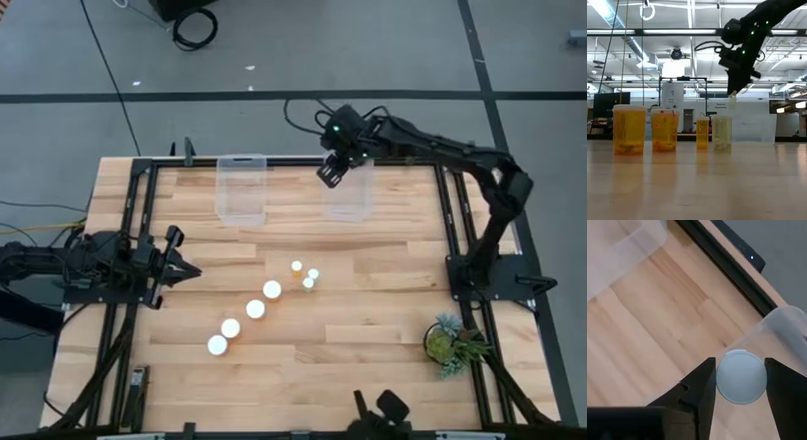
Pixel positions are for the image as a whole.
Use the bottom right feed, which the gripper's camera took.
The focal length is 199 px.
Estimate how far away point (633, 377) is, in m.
0.249
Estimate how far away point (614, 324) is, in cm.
25.9
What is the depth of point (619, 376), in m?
0.248
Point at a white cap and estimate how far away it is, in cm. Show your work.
Position in the image: (740, 377)
Opposite edges: (741, 349), (741, 404)
Size in the image = 404 - 349 = 55 px
Real size ~ 2.7 cm
Depth = focal length * real size / size in the image = 199 * 2.7 / 55 = 9.8 cm
